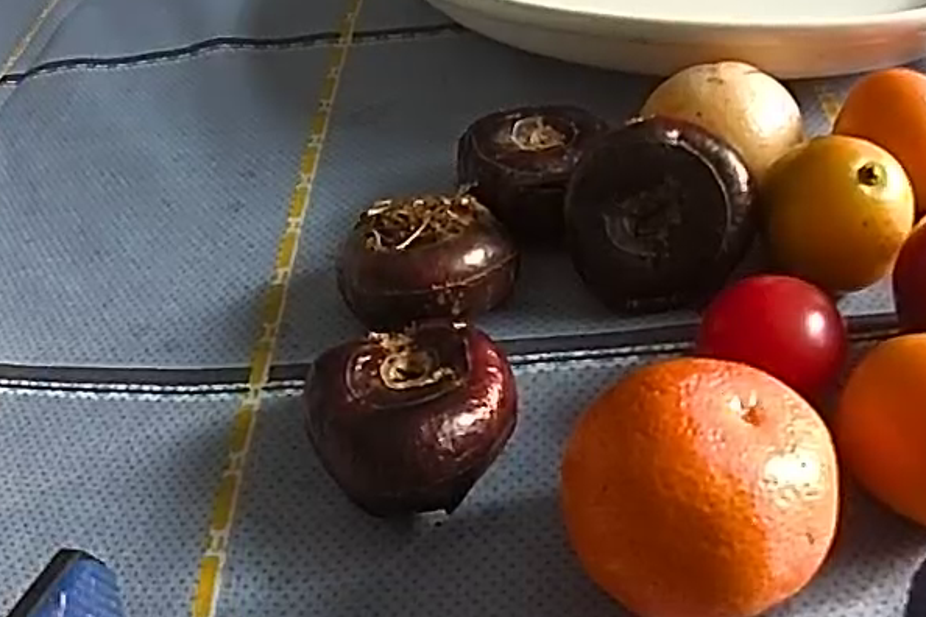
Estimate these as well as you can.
Q1. If the camera's far clipping plane were pulled steadily inward, which of the dark chestnut located at (660, 192) or the tangerine located at (694, 474) would get clipped first?
A1. the dark chestnut

Q2. With view-space z negative in front of the camera, would the tangerine located at (694, 474) or the dark chestnut located at (660, 192) have a z of greater magnitude? Answer the tangerine located at (694, 474) or the dark chestnut located at (660, 192).
A2. the dark chestnut

Q3. After mirroring the image left-to-right, which would appear higher, the dark chestnut located at (660, 192) or the tangerine located at (694, 474)?
A3. the dark chestnut

